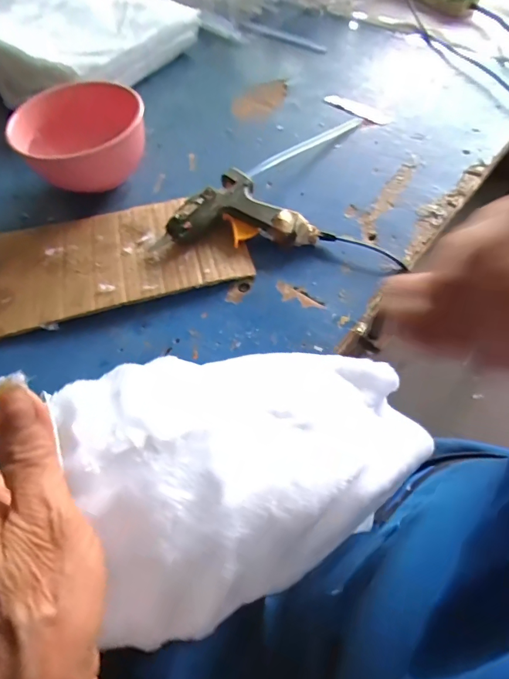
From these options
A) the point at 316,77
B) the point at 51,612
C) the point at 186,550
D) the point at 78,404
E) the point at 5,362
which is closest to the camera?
the point at 51,612

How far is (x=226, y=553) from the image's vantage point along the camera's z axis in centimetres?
18.1

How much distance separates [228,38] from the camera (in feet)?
2.281

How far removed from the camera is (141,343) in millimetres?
390

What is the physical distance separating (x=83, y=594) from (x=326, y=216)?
16.66 inches

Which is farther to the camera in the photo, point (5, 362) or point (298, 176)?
point (298, 176)

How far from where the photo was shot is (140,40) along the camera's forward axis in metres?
0.621

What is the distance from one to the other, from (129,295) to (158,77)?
0.431 meters

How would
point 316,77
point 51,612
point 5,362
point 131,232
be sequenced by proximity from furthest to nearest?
1. point 316,77
2. point 131,232
3. point 5,362
4. point 51,612

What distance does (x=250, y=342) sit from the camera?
38.0 cm

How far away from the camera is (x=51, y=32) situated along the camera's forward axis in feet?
2.061

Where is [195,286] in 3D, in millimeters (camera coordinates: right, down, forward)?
(-59, -53, 409)

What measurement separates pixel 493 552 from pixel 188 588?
0.131m

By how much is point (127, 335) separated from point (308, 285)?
184 millimetres

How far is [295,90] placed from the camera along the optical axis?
1.949 ft

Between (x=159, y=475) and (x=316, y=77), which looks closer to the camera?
(x=159, y=475)

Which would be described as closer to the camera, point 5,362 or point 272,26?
point 5,362

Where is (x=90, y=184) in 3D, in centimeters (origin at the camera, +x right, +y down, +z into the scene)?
(-18.8, -17.7, 46.8)

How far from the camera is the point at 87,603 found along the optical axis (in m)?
0.137

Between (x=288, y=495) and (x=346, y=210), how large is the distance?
1.153 feet

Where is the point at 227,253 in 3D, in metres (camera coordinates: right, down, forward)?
(-0.029, -0.091, 0.430)

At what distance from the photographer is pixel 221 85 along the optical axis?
0.606 meters

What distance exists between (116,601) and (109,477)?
5.2 centimetres
